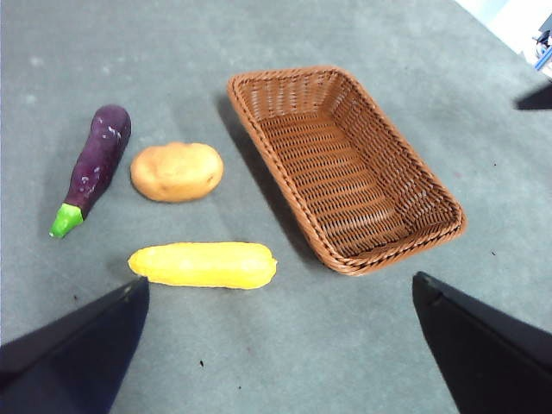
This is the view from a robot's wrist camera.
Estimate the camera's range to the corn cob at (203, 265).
~355 millimeters
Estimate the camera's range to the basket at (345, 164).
~523 millimeters
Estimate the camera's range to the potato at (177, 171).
~391 millimeters
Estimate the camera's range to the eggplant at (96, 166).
~392 millimeters
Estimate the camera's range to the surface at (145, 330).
~344 millimeters
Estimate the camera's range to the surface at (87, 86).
~496 millimeters
